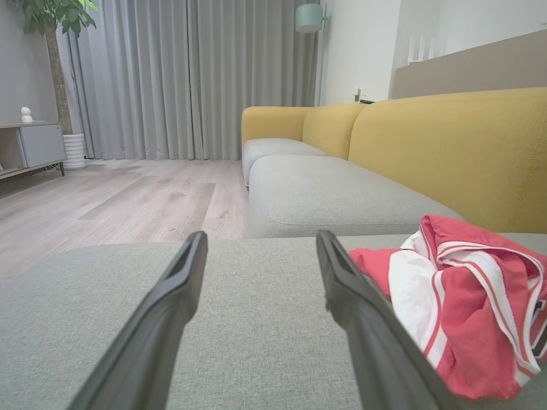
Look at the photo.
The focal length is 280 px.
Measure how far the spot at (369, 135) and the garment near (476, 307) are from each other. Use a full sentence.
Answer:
The estimated distance from the garment near (476, 307) to the spot at (369, 135) is 1.38 meters.
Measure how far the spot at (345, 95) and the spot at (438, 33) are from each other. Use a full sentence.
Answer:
The estimated distance from the spot at (438, 33) to the spot at (345, 95) is 0.93 meters.
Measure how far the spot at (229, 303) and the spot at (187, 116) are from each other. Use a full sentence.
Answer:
The estimated distance from the spot at (187, 116) to the spot at (229, 303) is 3.61 meters.
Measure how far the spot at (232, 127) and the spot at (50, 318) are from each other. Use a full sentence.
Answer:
The estimated distance from the spot at (50, 318) to the spot at (232, 127) is 3.57 meters.
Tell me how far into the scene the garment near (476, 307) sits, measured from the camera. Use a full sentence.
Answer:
The scene depth at the garment near (476, 307) is 0.23 meters.
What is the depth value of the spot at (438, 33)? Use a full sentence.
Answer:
From the lens, the spot at (438, 33) is about 1.77 meters away.
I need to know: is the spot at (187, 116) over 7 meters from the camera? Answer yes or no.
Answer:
No.
